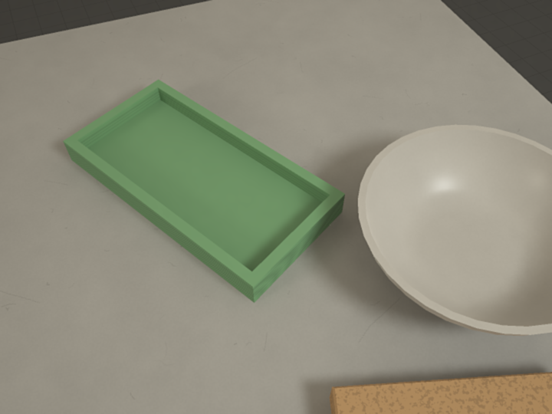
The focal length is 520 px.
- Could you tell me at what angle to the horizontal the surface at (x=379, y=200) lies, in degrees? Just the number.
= 56
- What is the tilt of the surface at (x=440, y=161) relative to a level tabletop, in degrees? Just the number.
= 52
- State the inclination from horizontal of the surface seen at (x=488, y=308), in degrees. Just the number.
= 29
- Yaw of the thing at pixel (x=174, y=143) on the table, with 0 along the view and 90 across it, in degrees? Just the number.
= 50
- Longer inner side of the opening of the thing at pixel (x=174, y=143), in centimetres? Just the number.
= 11.5
